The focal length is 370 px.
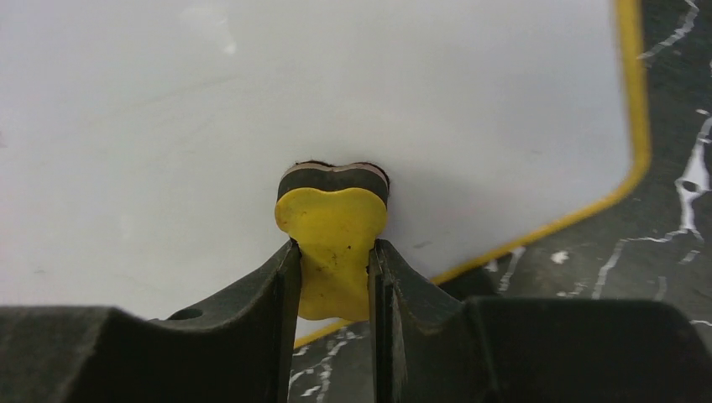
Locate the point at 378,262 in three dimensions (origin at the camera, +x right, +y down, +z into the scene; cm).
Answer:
(0.7, 1.8, 11.5)

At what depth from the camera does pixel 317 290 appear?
133 millimetres

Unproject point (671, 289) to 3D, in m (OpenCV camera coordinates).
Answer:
(0.144, 0.038, 0.164)

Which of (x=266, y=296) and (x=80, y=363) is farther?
(x=266, y=296)

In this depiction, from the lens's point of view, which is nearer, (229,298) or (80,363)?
(80,363)

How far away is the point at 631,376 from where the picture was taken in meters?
0.031

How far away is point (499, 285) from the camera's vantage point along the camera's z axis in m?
0.190

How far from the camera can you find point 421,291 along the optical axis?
8.9cm

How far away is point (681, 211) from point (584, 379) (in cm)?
19.2

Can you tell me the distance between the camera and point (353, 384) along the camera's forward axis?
0.207 m

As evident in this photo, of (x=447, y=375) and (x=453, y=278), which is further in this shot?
(x=453, y=278)

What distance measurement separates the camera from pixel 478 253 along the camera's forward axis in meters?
0.191

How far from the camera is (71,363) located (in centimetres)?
3.1

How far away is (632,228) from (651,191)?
2.0cm

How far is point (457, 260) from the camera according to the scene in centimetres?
19.3

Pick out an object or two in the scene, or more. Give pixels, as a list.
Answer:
- small yellow eraser [333,240]

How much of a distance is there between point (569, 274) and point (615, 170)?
0.056 m
